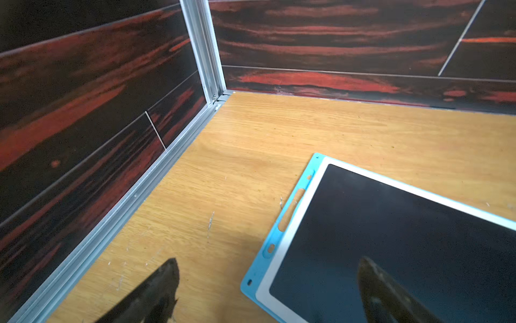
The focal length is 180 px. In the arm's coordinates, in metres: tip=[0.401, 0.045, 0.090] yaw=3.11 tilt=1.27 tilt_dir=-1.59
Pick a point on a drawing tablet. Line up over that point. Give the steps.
Drawing tablet: at (382, 251)
Going straight down, the gripper lands at: (267, 303)
Gap right in the picture ≈ 0.114 m
Gap up in the picture ≈ 0.038 m
Picture right, in the arm's axes = (cos(yaw), sin(yaw)) = (cos(3.11), sin(3.11)) = (-1.000, 0.032)
Picture up, in the arm's axes = (-sin(yaw), cos(yaw)) = (-0.032, -1.000)
Move = gap right × picture right + gap up × picture up = 0.114 × (-1.000, 0.032) + 0.038 × (-0.032, -1.000) = (-0.115, -0.034) m
Target = tip + move = (0.401, 0.045) + (-0.115, -0.034) = (0.286, 0.011) m
Length of the move = √((-0.115)² + (-0.034)²) = 0.120 m
Lined up before moving (within 0.02 m)? 0.120 ≥ 0.02, so no
